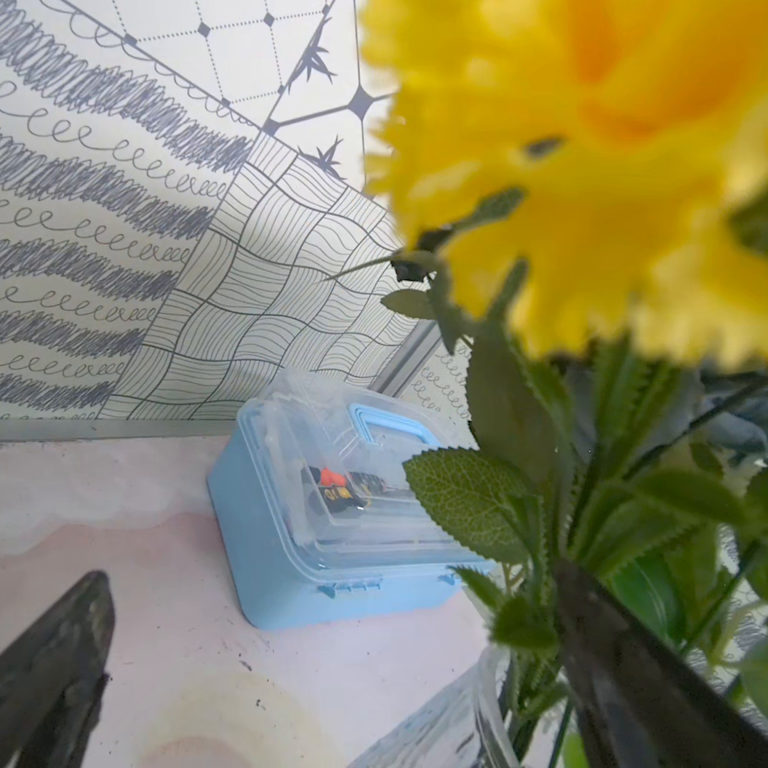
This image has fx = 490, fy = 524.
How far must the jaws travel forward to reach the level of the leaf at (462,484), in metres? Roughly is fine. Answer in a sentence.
In the gripper's forward direction, the gap from the tips to the leaf at (462,484) measures 0.05 metres.
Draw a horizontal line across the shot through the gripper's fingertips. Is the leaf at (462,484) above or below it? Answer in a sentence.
In the shot, the leaf at (462,484) is above the gripper's fingertips.
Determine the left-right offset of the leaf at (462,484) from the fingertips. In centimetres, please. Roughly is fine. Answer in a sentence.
The side-to-side move that centers the gripper on the leaf at (462,484) is 4 centimetres right.
